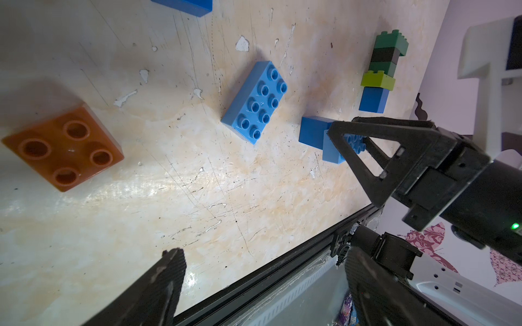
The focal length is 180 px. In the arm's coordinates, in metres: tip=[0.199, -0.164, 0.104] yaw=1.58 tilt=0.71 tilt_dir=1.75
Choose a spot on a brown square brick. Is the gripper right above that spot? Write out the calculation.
Brown square brick: pixel (65, 146)
Spot straight below the gripper: (194, 186)
Offset right in the image ≈ -0.065 m
Offset up in the image ≈ 0.054 m
Image right, in the arm's axes = (cos(yaw), sin(yaw)) = (cos(1.58), sin(1.58)) = (-0.009, 1.000)
Image up, in the arm's axes = (-sin(yaw), cos(yaw)) = (-1.000, -0.009)
Move = offset right × image right + offset up × image up = -0.065 × (-0.009, 1.000) + 0.054 × (-1.000, -0.009) = (-0.053, -0.065) m
New position = tip + move = (0.199, -0.164) + (-0.053, -0.065) = (0.146, -0.229) m
Distance to move = √((-0.053)² + (-0.065)²) = 0.084 m
Lined up (within 0.02 m)? 0.084 ≥ 0.02, so no
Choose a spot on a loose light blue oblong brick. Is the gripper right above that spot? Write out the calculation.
Loose light blue oblong brick: pixel (255, 102)
Spot straight below the gripper: (194, 186)
Offset right in the image ≈ 0.051 m
Offset up in the image ≈ 0.067 m
Image right, in the arm's axes = (cos(yaw), sin(yaw)) = (cos(1.58), sin(1.58)) = (-0.009, 1.000)
Image up, in the arm's axes = (-sin(yaw), cos(yaw)) = (-1.000, -0.009)
Move = offset right × image right + offset up × image up = 0.051 × (-0.009, 1.000) + 0.067 × (-1.000, -0.009) = (-0.067, 0.050) m
New position = tip + move = (0.199, -0.164) + (-0.067, 0.050) = (0.132, -0.114) m
Distance to move = √((-0.067)² + 0.050²) = 0.084 m
Lined up (within 0.02 m)? 0.084 ≥ 0.02, so no
